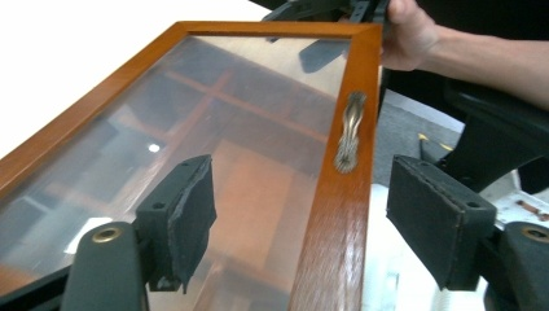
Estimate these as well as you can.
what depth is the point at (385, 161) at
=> 1.355 m
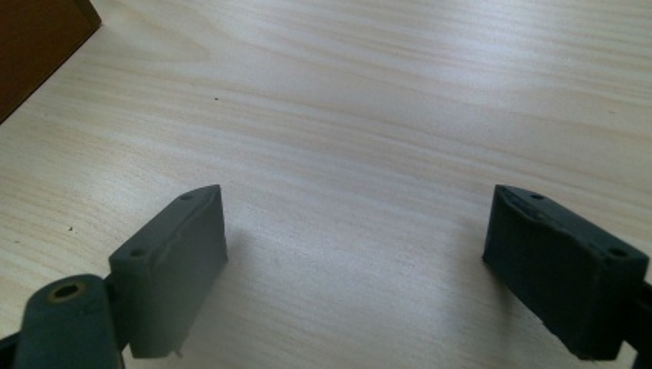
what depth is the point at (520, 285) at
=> 0.078 m
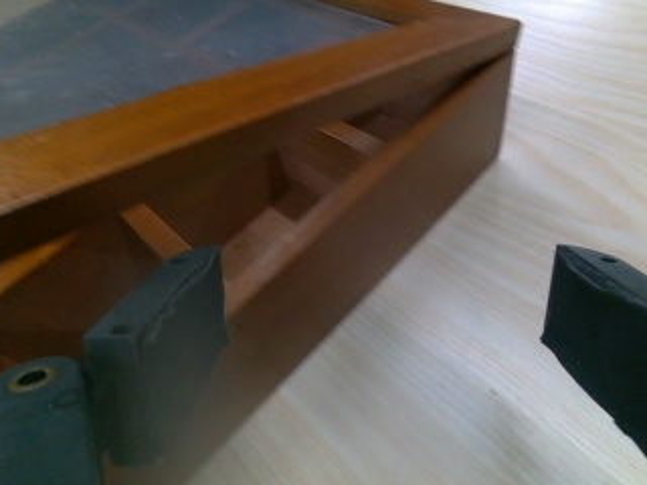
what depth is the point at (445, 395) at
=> 0.141 m
